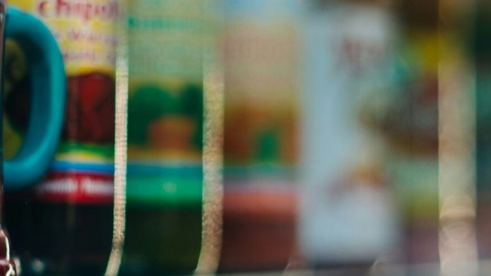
What does the blue mug handle at pixel [40, 99] measure lengthwise? Report lengths in cm.
roughly 7.1 centimetres
Camera-to-blue mug handle at pixel [40, 99] range? Report lengths in cm.
roughly 73.9 centimetres
